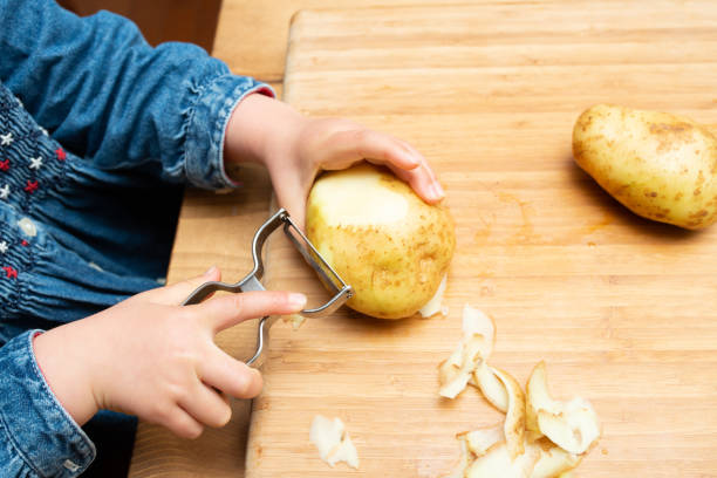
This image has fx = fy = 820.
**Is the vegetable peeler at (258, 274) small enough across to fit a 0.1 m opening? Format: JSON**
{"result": true}

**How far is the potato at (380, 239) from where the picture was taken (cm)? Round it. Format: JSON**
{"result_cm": 40}

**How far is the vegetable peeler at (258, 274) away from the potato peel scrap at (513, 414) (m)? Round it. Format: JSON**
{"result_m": 0.14}

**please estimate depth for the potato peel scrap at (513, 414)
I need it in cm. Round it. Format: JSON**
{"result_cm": 39}

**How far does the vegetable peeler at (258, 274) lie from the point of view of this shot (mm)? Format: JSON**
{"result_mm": 397}

